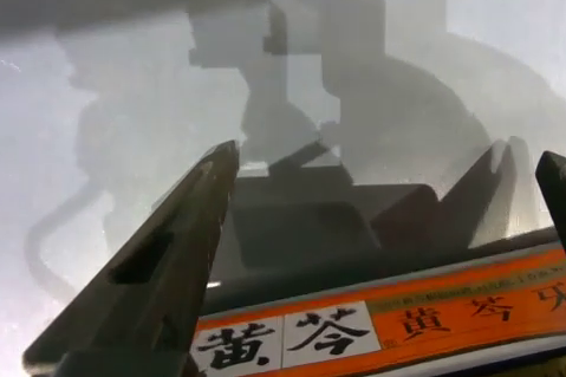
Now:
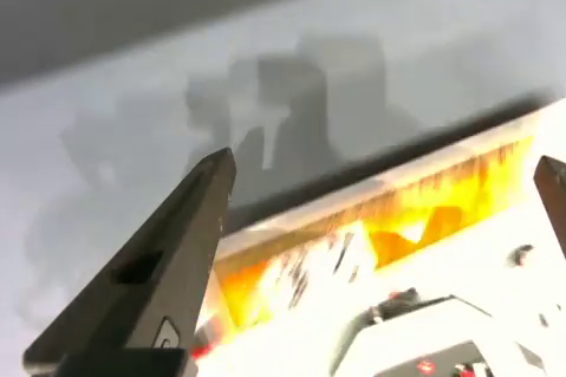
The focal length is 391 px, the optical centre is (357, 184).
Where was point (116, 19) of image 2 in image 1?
out of view
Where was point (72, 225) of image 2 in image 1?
out of view
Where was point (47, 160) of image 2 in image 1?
out of view
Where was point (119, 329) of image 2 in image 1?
on the gripper
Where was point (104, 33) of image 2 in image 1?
out of view
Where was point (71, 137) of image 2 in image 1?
out of view
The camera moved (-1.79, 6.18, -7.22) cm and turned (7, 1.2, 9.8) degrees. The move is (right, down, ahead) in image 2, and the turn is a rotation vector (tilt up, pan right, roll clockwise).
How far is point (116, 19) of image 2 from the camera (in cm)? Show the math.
Same point in image 1: out of view, so can't triangulate
Depth by eye ≈ 18.8 cm
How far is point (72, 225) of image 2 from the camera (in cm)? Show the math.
Same point in image 1: out of view, so can't triangulate
Depth by eye ≈ 17.8 cm
